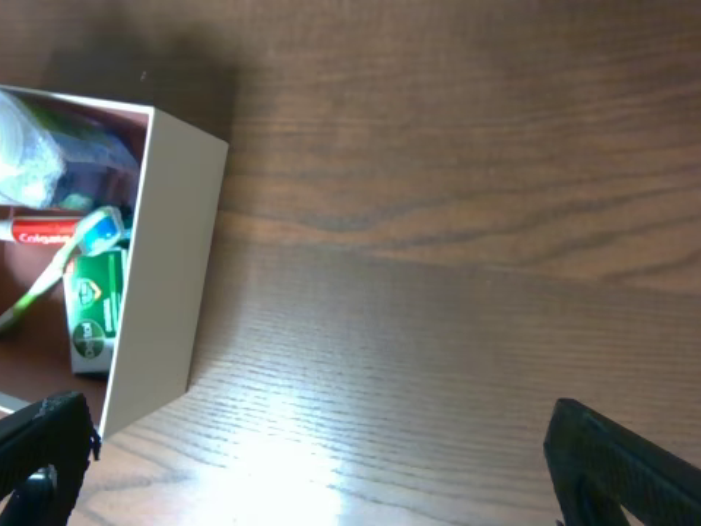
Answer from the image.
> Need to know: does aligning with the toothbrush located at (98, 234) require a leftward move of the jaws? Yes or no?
Yes
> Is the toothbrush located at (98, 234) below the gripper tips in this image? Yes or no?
No
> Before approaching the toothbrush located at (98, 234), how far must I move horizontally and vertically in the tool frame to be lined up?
0.142 meters to the left / 0.042 meters down
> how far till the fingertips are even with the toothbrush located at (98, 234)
Approx. 0.217 meters
